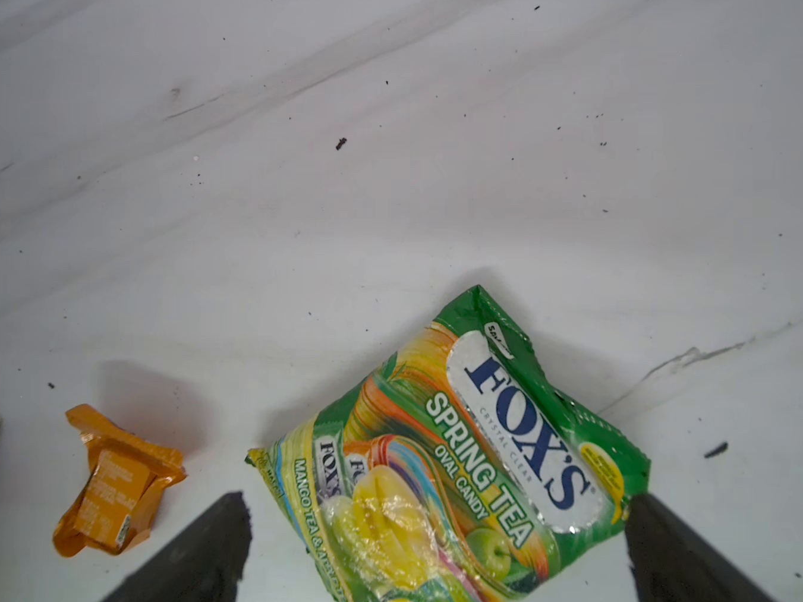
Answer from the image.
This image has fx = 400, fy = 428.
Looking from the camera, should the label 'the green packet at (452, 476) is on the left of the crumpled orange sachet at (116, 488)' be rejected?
Yes
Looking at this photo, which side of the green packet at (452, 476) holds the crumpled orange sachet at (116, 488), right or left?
Left
